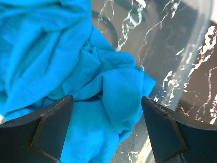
### Could you work out how far sideways the hand needs to shift to line up with the blue t-shirt @ (x=50, y=51)?
A) 6.9 centimeters right B) 6.9 centimeters left
B

### How far would my fingertips travel in a straight line to get to the bin @ (x=190, y=40)?
A) 10.7 centimeters B) 20.5 centimeters
B

### Robot self-check: advance 7.9 centimeters in gripper direction; still short of the blue t-shirt @ (x=50, y=51)?
A) No B) Yes
A

